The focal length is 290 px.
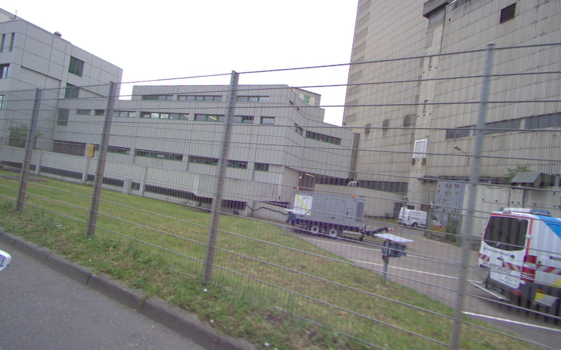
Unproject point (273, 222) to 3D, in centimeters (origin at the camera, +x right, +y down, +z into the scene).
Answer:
(-53, 258, 1970)

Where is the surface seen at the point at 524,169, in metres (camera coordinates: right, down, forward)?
(22.16, -1.19, 26.26)

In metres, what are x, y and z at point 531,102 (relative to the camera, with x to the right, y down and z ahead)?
(1.77, -0.55, 2.04)

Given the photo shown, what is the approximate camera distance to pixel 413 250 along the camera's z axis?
54.5 feet

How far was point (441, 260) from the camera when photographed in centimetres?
1374

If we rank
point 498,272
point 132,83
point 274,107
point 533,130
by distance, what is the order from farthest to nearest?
point 498,272
point 132,83
point 274,107
point 533,130

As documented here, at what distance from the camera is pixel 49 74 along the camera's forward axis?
119 ft

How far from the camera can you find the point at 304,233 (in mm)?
16611

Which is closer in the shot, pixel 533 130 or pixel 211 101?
pixel 533 130

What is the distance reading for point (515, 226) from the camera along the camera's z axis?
207 cm

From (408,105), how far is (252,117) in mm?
24829

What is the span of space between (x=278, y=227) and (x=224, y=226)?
524 centimetres

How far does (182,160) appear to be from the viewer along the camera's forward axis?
2881cm

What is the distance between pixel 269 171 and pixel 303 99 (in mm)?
22459

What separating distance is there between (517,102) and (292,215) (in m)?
11.1

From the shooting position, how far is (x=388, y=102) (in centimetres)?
252

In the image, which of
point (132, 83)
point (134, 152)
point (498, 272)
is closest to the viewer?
point (132, 83)

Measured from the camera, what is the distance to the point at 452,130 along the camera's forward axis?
229cm

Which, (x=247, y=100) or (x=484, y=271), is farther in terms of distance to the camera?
(x=484, y=271)

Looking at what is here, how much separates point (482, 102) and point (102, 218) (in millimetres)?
10885

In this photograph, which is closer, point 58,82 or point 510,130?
point 510,130

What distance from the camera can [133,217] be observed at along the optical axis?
11.0 m

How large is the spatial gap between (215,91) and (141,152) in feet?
115
